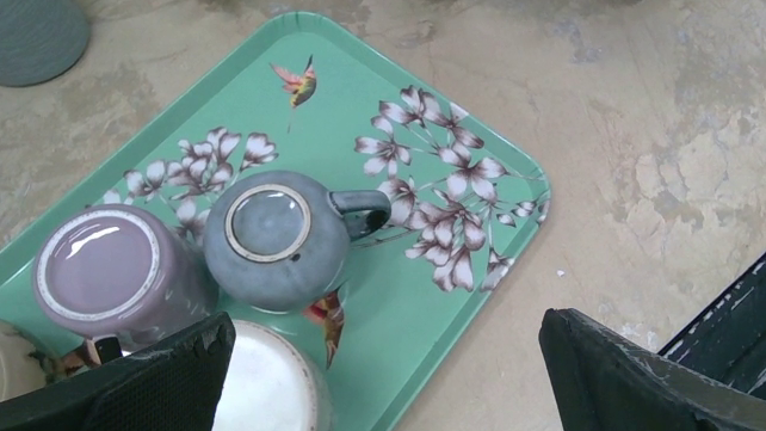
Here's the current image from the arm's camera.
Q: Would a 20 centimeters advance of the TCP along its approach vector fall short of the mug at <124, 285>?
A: No.
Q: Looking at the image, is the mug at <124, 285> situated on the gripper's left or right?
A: Left.
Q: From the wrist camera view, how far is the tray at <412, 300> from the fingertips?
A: 25.8 centimeters.
